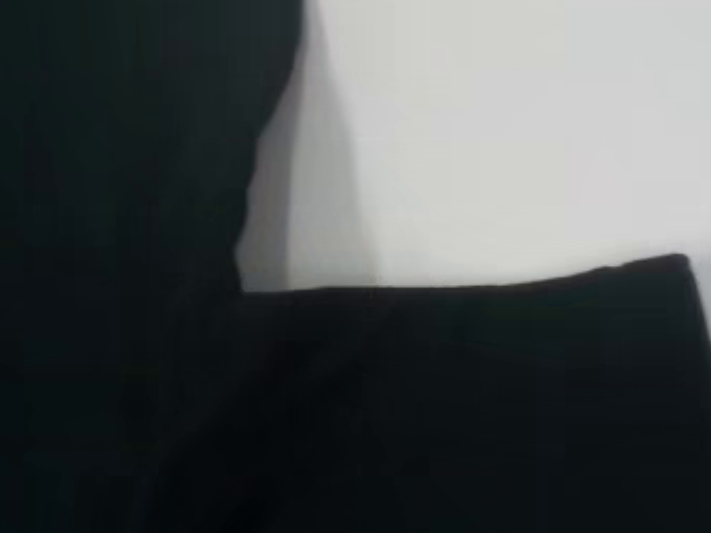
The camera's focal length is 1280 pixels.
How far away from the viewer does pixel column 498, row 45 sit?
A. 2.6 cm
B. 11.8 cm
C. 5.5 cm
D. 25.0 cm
D
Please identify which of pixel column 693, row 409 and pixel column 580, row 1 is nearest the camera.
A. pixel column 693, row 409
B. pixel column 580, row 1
A
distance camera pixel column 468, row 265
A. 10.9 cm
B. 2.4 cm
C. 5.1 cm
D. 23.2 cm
D
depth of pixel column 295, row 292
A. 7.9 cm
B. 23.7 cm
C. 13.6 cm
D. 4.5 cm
B
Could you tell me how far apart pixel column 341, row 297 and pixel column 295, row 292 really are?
0.9 cm.
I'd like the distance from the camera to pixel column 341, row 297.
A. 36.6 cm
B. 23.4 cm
B
